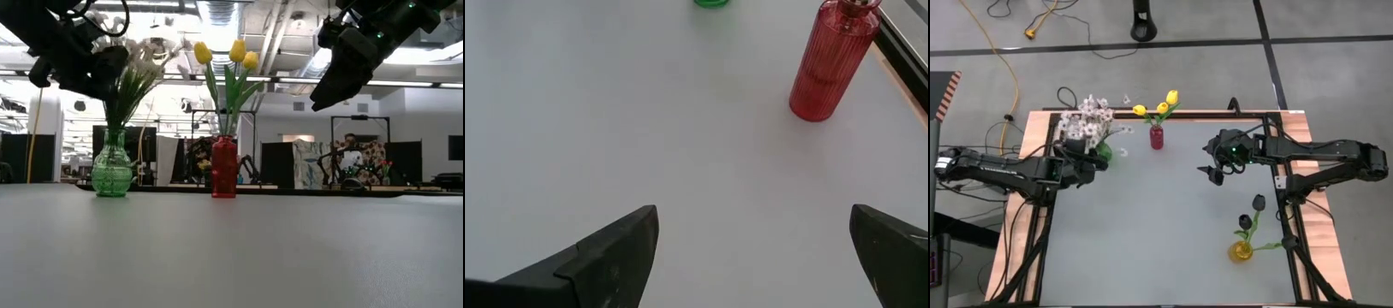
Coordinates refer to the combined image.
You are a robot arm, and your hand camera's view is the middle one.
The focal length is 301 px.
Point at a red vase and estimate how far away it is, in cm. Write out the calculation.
Pixel: (828, 63)
Opposite edges: (806, 48), (858, 65)
Apparent size = sqrt((858 - 806)^2 + (65 - 48)^2) = 55 px
Actual size ≈ 4.8 cm
Distance from the camera = focal length * actual size / apparent size = 301 * 4.8 / 55 = 26.3 cm
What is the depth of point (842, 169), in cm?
30.6
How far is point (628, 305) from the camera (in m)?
0.08
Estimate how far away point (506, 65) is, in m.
0.36
